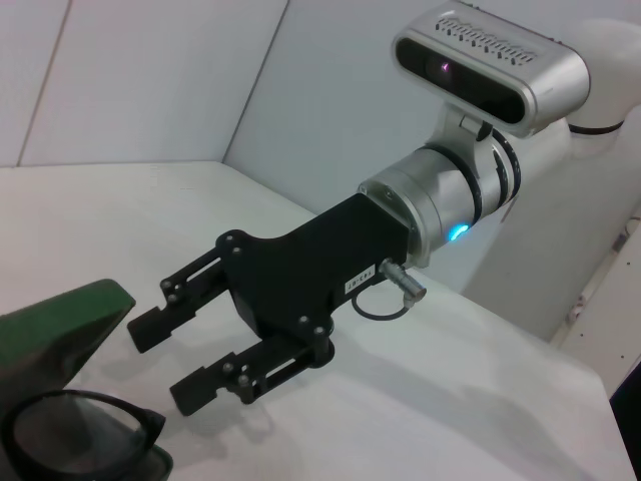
1. Let me know the depth of pixel (81, 225).
About 49.0 cm
2. What is the depth value of pixel (251, 279)?
About 30.6 cm
3. So how far away from us is pixel (124, 102) in this picture?
About 61.6 cm
4. What's the distance from my viewpoint to pixel (152, 93)?
About 65.2 cm
